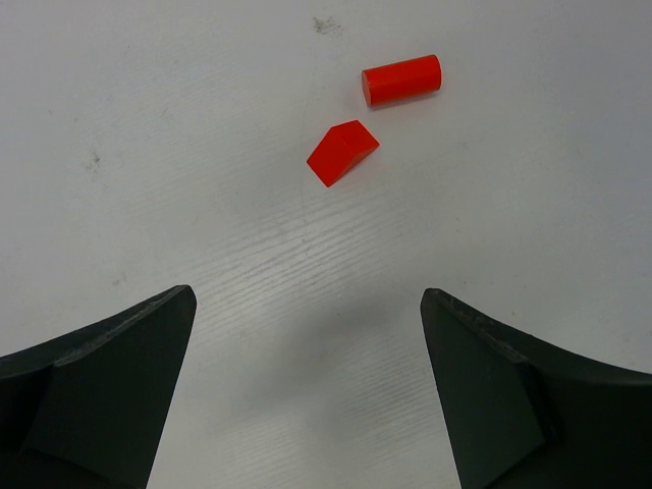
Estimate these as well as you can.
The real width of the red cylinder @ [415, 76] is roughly 2.3 centimetres.
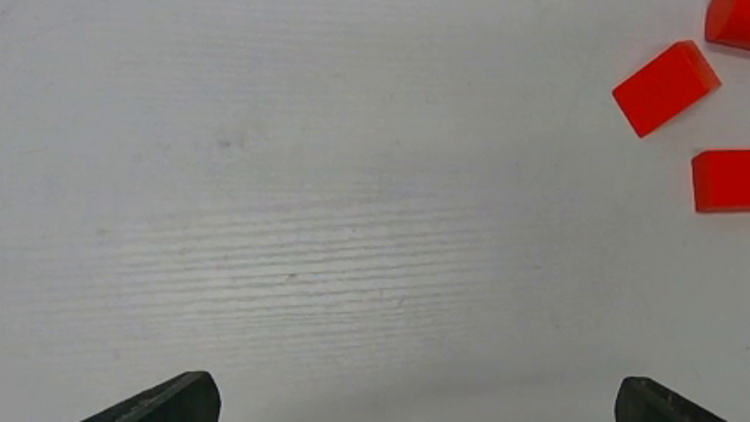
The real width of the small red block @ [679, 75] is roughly 2.5 centimetres.
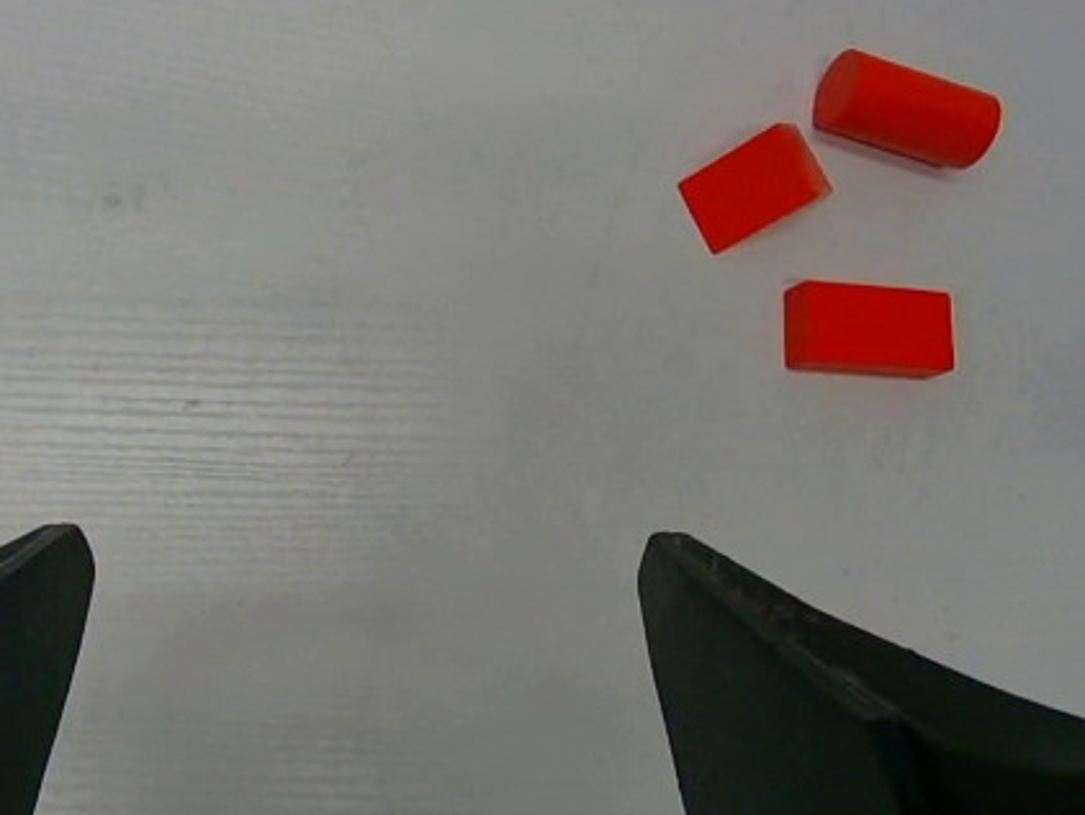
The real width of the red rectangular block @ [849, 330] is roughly 2.7 centimetres.
